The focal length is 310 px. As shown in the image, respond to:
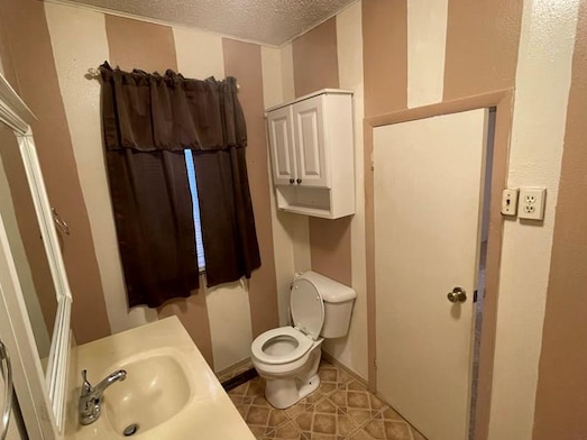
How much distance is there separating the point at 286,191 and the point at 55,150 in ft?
4.59

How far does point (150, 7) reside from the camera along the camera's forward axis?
5.20 ft

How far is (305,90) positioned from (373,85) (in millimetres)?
556

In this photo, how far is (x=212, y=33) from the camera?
190cm

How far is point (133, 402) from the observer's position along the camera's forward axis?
1.25 metres

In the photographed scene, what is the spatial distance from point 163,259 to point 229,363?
3.17 ft

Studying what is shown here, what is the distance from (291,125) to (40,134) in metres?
1.32

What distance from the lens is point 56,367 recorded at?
81 centimetres

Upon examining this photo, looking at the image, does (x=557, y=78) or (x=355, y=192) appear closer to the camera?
(x=557, y=78)

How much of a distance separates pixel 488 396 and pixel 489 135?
45.6 inches

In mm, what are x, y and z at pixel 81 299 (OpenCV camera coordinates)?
(-1177, 438, 1648)

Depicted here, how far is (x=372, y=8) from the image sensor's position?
156 cm

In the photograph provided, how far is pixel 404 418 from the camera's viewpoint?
1.81 metres

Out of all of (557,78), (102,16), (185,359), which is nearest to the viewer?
(557,78)

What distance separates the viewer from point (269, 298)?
93.2 inches

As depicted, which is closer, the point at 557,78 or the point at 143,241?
the point at 557,78

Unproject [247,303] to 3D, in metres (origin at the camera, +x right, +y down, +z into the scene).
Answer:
(-0.35, 0.62, 2.27)

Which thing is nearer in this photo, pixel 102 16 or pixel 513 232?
pixel 513 232

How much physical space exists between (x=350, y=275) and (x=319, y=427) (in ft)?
2.98

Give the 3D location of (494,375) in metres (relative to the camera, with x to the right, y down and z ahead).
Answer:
(0.89, 0.69, 1.38)

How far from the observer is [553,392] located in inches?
47.1

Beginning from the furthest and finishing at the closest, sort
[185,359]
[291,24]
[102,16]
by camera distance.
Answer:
1. [291,24]
2. [102,16]
3. [185,359]

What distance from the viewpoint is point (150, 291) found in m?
1.79
